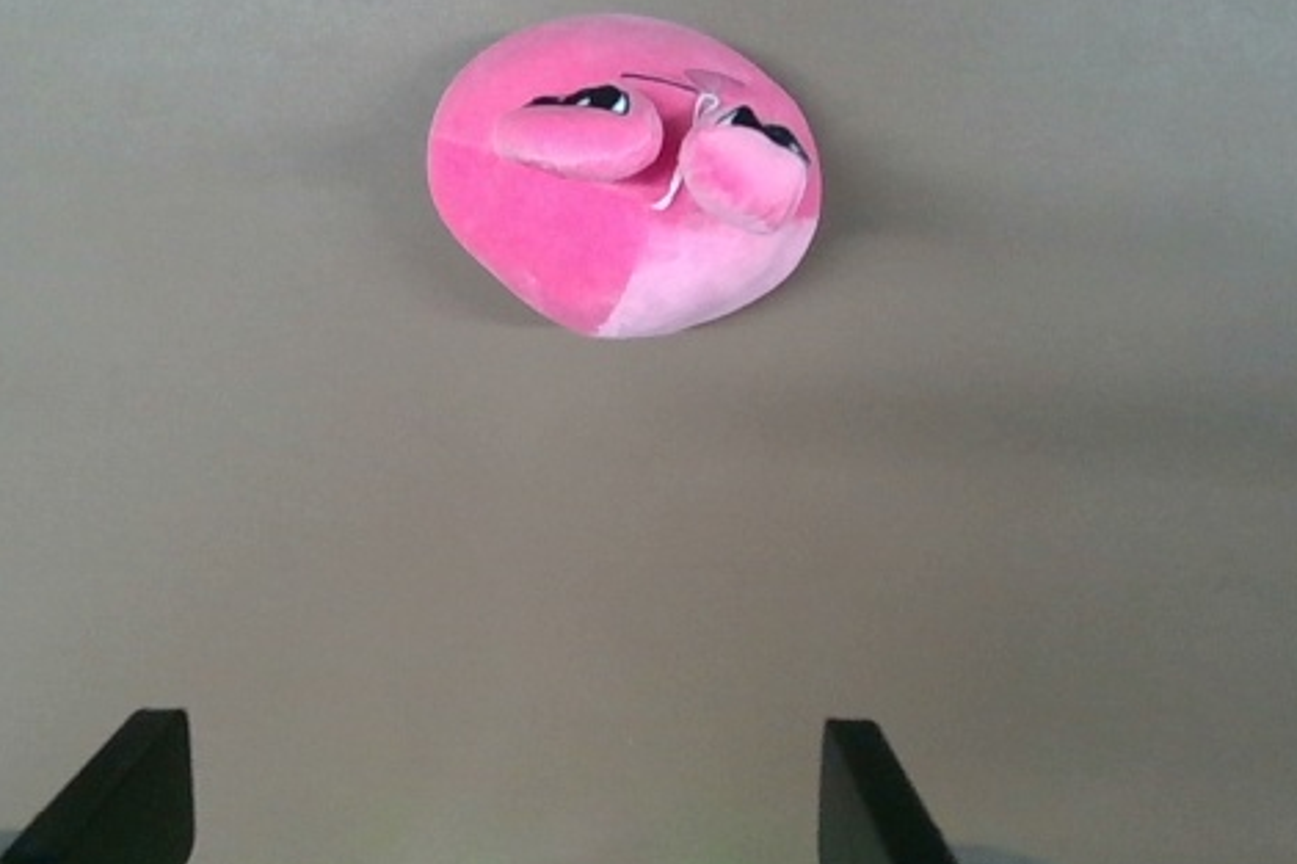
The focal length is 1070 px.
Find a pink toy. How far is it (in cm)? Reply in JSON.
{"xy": [625, 164], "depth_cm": 38.8}
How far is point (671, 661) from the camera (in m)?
0.641
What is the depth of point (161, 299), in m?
0.607
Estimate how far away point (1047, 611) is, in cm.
61.1
